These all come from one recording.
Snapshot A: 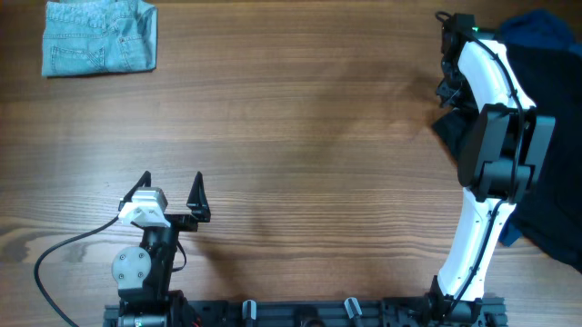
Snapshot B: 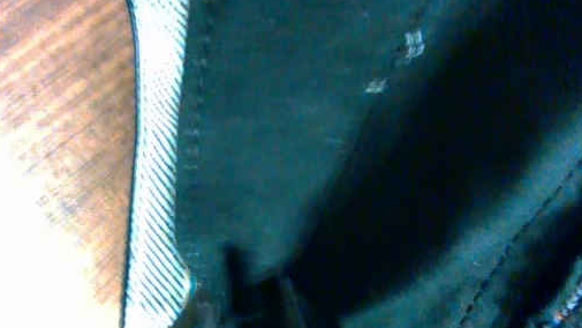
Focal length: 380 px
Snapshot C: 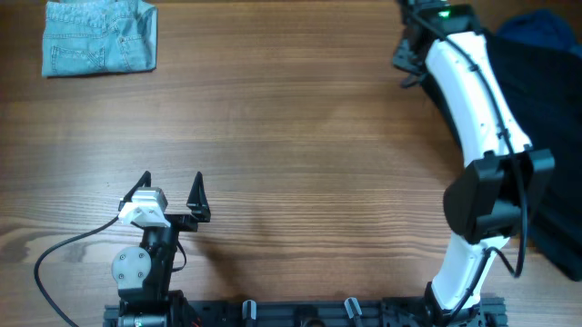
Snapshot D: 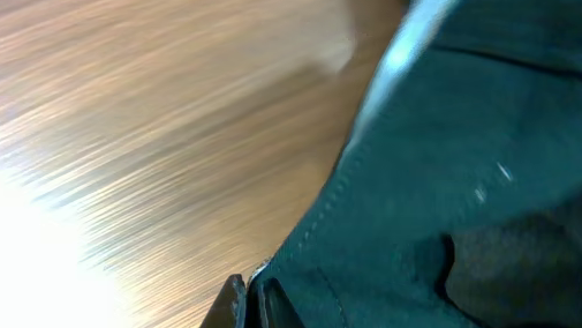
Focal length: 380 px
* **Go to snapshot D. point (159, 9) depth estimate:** 9.9 inches
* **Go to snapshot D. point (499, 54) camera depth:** 11.6 inches
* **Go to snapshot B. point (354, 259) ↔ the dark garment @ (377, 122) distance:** 2.0 inches
